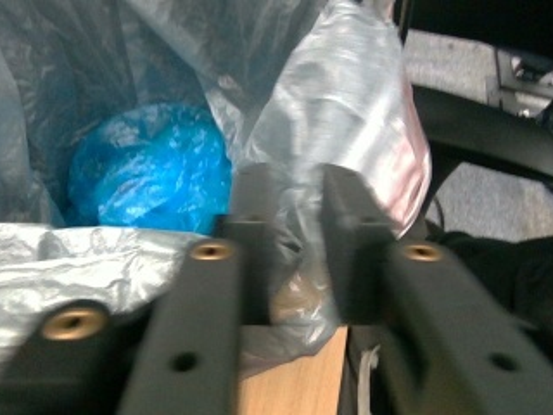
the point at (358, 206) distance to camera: 91 millimetres.
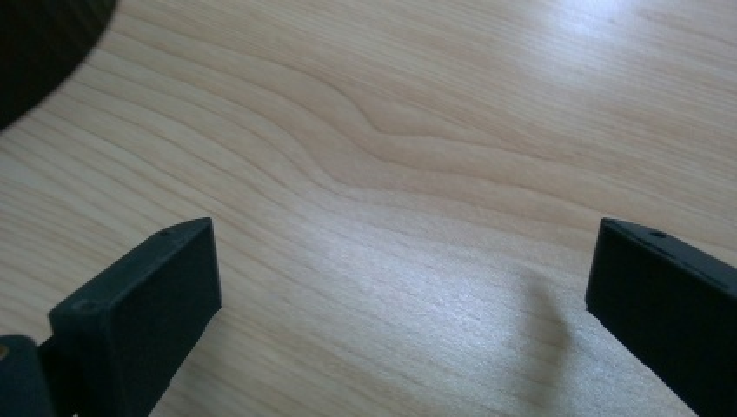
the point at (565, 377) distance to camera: 99 millimetres.
